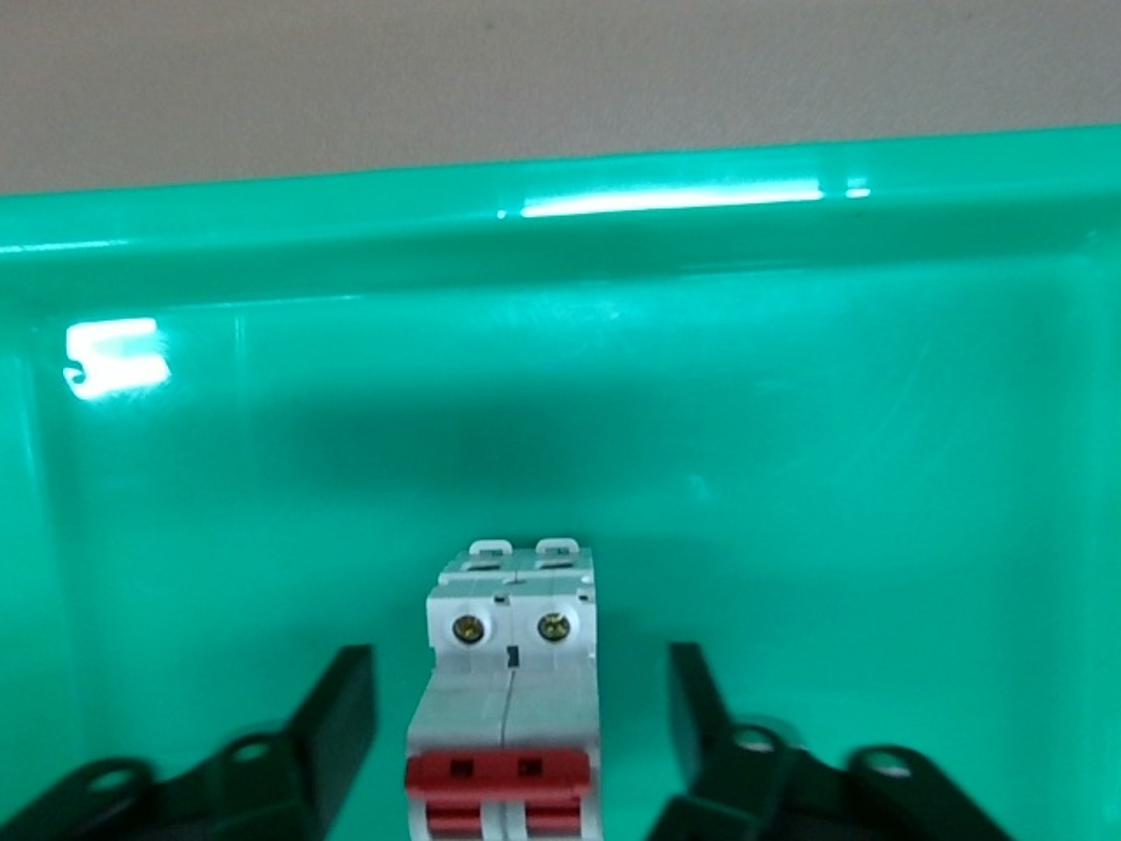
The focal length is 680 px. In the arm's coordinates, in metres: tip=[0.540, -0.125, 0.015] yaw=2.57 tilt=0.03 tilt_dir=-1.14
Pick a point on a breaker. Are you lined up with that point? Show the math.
Breaker: at (510, 710)
Where the gripper would land: (519, 670)
Error right in the image ~ 0.001 m
Error up in the image ~ 0.008 m (measured parallel to the ground, though from here the point appears below the landing spot)
Image right, in the arm's axes = (cos(yaw), sin(yaw)) = (cos(2.57), sin(2.57)) = (-0.841, 0.541)
Image up, in the arm's axes = (-sin(yaw), cos(yaw)) = (-0.541, -0.841)
Move = error right * image right + error up * image up = 0.001 * (-0.841, 0.541) + 0.008 * (-0.541, -0.841) = (-0.005, -0.006) m
Target = tip + move = (0.540, -0.125) + (-0.005, -0.006) = (0.535, -0.131) m
Length of the move = sqrt((-0.005)**2 + (-0.006)**2) = 0.008 m
Lined up (within 0.02 m)? 0.008 < 0.02, so yes
